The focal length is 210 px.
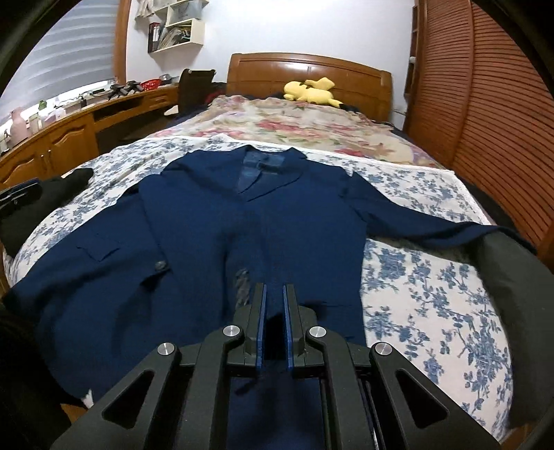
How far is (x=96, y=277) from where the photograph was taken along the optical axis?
19.0 centimetres

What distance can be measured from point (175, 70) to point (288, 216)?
232.1 centimetres

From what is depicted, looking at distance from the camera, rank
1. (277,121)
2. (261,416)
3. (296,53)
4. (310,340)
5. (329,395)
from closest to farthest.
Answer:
(329,395)
(310,340)
(261,416)
(277,121)
(296,53)

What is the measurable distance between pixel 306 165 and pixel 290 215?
0.210 metres

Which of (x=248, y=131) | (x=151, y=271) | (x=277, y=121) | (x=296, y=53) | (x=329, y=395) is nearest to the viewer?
(x=329, y=395)

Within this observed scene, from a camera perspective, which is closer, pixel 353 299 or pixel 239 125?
pixel 353 299

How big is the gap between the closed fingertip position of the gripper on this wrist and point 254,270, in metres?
0.095

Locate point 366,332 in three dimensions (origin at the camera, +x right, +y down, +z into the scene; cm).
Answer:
(9.0, 9.6, 18.8)

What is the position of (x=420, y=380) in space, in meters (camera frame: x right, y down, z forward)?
(0.045, 0.045, 0.045)

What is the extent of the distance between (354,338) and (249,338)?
14.5 centimetres

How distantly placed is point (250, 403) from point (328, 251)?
0.633ft

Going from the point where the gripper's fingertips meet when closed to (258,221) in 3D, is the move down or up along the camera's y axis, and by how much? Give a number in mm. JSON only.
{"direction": "up", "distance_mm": 59}

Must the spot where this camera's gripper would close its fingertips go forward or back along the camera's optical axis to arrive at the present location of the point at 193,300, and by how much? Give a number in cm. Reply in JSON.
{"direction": "forward", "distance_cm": 6.3}

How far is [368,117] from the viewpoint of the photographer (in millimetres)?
1521

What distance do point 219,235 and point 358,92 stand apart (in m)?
1.850

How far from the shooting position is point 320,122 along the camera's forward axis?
1093 millimetres

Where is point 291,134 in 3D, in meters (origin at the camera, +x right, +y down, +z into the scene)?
(0.059, -0.401, 0.782)

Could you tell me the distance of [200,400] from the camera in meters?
0.043

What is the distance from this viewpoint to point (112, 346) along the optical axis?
0.451ft

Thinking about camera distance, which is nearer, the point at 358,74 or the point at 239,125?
the point at 239,125

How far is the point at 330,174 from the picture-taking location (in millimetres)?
451

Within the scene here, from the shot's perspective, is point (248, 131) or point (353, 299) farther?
point (248, 131)

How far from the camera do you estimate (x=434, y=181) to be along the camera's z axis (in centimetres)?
49.1

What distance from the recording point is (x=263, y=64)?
56.17 inches

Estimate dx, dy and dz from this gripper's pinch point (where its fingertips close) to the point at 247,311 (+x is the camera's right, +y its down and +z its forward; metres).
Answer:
(-0.014, -0.004, -0.039)

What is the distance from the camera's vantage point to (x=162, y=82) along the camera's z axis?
4.841ft

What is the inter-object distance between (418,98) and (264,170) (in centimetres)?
143.7
